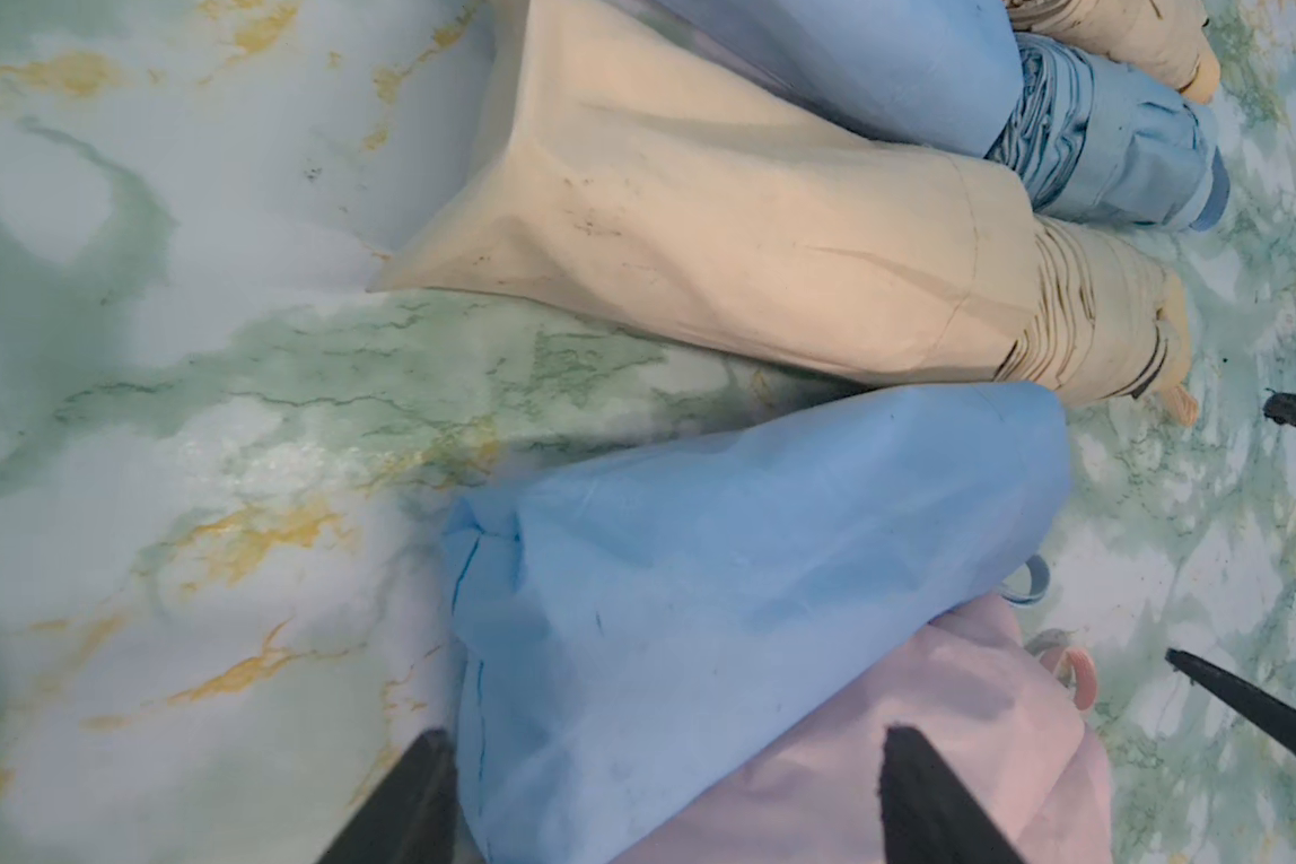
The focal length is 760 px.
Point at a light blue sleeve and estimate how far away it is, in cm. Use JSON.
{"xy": [682, 585], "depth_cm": 14.2}
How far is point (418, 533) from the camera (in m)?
0.159
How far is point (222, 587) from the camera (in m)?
0.138
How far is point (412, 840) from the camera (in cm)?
7.9
